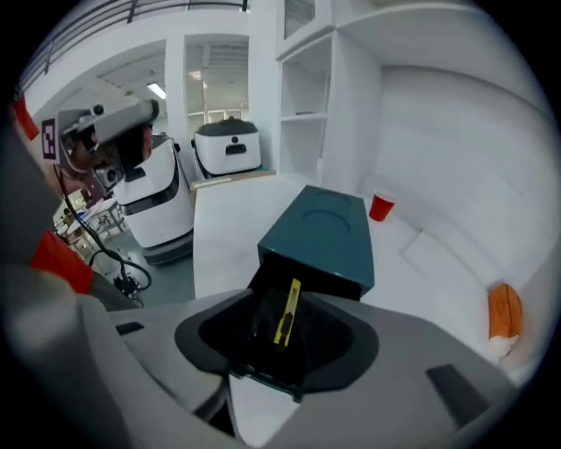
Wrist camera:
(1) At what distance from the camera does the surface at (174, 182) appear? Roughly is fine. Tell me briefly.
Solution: From the lens, the surface at (174, 182) is about 0.91 meters away.
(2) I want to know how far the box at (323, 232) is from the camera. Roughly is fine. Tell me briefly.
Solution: The distance from the camera to the box at (323, 232) is 0.19 meters.
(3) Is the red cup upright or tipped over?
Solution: The red cup is standing upright.
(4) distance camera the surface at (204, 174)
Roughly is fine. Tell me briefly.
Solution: The surface at (204, 174) has a depth from the camera of 0.96 meters.
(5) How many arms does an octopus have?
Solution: Eight arms
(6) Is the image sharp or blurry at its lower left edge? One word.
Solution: Blurry
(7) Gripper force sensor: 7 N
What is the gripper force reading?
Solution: The gripper force sensor reads 7 N.
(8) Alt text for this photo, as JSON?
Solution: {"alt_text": "Fisheye view from a robot gripper near a dark teal box on a white surface, with a red cup and white robots in the background"}
